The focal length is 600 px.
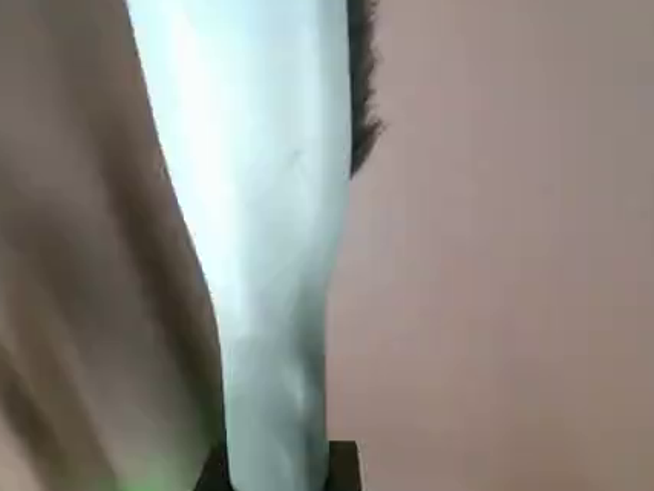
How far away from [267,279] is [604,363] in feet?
1.361

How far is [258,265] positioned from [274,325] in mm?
13

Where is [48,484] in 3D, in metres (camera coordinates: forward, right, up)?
(0.782, -0.375, -0.322)

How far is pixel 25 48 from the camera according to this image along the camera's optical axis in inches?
19.56

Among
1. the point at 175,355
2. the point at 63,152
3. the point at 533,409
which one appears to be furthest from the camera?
the point at 175,355

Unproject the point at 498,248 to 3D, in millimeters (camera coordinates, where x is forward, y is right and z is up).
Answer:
(445, 128, -2)

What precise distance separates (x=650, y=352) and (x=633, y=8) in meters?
0.244

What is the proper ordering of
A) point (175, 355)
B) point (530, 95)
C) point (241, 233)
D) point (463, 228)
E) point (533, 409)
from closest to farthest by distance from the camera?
point (241, 233) < point (530, 95) < point (463, 228) < point (533, 409) < point (175, 355)

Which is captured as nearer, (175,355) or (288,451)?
(288,451)

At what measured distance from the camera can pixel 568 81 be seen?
1.259ft

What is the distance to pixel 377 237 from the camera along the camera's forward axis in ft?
1.552

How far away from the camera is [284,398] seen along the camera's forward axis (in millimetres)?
122

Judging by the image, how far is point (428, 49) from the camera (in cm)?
40.3

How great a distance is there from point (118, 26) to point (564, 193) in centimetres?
35.5

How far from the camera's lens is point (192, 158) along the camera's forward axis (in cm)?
11.2

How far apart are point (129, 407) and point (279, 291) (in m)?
0.608

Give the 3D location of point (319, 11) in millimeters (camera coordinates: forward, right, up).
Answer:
(109, -1, 43)

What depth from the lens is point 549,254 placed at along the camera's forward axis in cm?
43.5

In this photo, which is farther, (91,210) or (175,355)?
(175,355)

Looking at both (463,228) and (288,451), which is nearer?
(288,451)

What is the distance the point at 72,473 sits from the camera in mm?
750

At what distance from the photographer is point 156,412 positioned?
64.8 centimetres

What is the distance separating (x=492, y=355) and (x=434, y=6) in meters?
0.271
